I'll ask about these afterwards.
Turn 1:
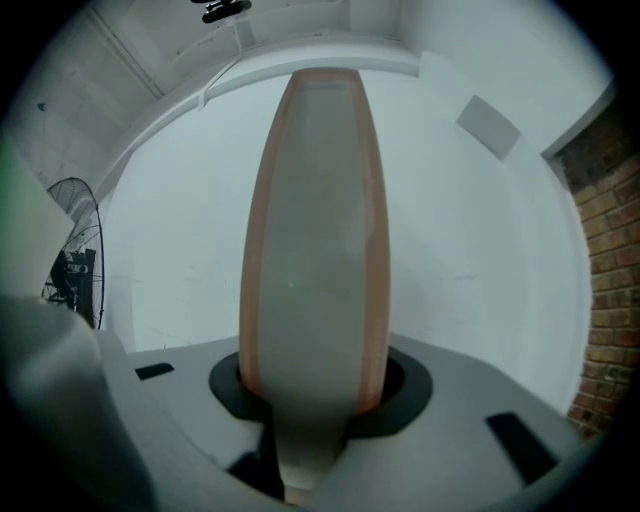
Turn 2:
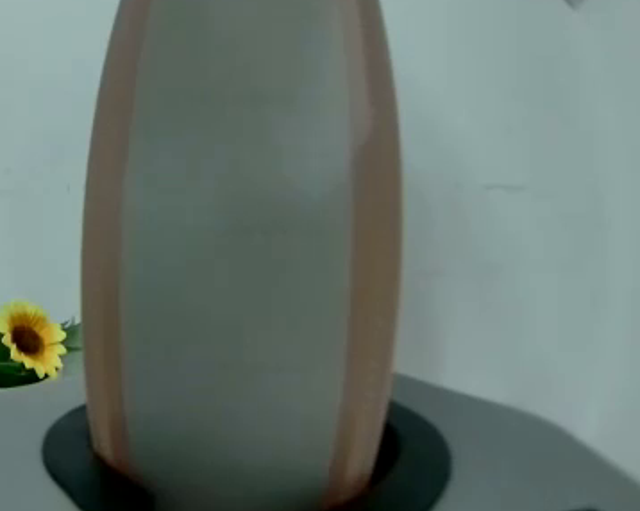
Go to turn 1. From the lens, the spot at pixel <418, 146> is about 33 cm away.
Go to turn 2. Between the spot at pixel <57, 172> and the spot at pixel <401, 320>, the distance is 44 cm.
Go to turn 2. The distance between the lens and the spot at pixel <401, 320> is 30 cm.
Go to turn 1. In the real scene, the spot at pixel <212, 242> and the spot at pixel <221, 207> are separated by 10 cm, point to point.
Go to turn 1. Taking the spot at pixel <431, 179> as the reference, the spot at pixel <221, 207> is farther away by 5 cm.
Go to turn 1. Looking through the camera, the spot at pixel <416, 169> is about 32 cm away.
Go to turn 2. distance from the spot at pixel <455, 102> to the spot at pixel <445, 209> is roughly 13 cm
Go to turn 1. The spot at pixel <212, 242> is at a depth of 33 cm.
